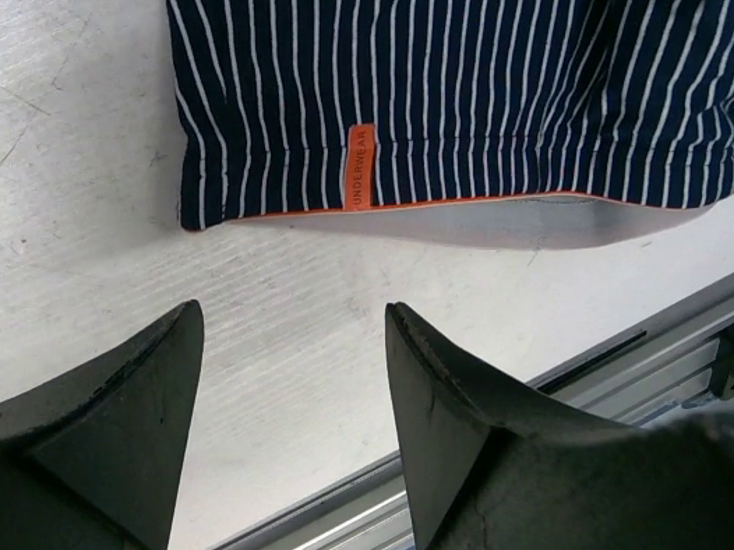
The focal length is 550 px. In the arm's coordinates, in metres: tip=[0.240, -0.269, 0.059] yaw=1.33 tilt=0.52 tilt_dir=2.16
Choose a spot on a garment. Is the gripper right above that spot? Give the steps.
Garment: at (461, 52)
Where the gripper would land: (257, 235)
Offset right in the picture ≈ 0.070 m
Offset up in the picture ≈ 0.055 m
Picture right, in the arm's axes = (cos(yaw), sin(yaw)) = (cos(1.33), sin(1.33)) = (0.238, 0.971)
Picture up, in the arm's axes = (-sin(yaw), cos(yaw)) = (-0.971, 0.238)
Move = offset right × picture right + offset up × picture up = 0.070 × (0.238, 0.971) + 0.055 × (-0.971, 0.238) = (-0.037, 0.081) m
Target = tip + move = (0.240, -0.269) + (-0.037, 0.081) = (0.203, -0.188) m
Length of the move = √((-0.037)² + 0.081²) = 0.089 m
Lined up (within 0.02 m)? 0.089 ≥ 0.02, so no
